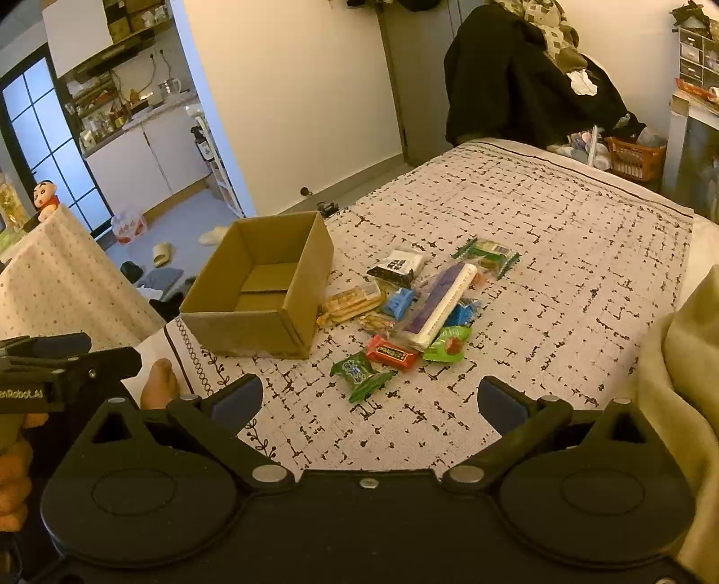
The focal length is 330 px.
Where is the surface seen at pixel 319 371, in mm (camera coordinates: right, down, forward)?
(-60, 91, 396)

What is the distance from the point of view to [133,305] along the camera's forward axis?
68.4 centimetres

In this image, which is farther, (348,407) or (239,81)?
(239,81)

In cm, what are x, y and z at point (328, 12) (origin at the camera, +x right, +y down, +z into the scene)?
(-18.8, -131.7, 113.0)

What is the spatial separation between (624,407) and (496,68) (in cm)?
81.6

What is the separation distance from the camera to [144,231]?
199.5 centimetres

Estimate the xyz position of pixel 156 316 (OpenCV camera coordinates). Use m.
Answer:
(-0.624, 0.058, 0.842)

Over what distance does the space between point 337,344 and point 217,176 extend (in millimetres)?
1650

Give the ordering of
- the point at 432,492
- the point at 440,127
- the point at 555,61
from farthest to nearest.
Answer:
the point at 440,127 > the point at 555,61 > the point at 432,492

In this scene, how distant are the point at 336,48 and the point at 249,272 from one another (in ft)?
4.397

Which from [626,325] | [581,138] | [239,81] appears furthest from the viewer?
[239,81]

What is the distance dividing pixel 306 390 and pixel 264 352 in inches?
3.68

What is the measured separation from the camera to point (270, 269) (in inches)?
21.68

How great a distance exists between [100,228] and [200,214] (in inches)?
52.89

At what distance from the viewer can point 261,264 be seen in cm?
56.2

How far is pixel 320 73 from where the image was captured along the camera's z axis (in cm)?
130.0

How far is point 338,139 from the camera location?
60.75 inches

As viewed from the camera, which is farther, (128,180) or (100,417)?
(128,180)

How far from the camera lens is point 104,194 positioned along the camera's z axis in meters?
1.811

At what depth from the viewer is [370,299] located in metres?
0.432

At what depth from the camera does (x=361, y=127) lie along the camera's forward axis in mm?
1582

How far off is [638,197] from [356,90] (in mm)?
1412

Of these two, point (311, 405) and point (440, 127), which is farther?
point (440, 127)
